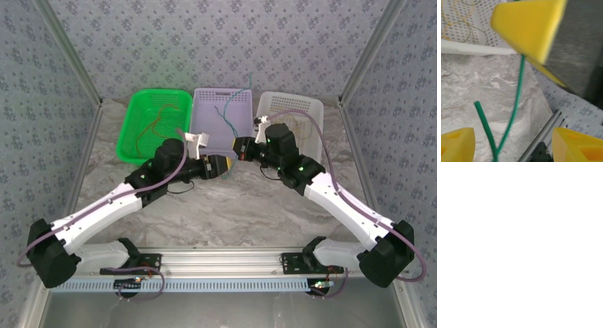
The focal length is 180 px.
Query: So how far away from us is the white basket @ (464, 46) in this picture?
[A] 30.9 centimeters
[B] 51.1 centimeters
[C] 18.7 centimeters
[D] 11.3 centimeters
Result: A
Query: How far apart sideways are the gripper tips and the white basket @ (464, 46), and in what direction?
[A] 8.6 centimeters to the right
[B] 8.6 centimeters to the left
Result: B
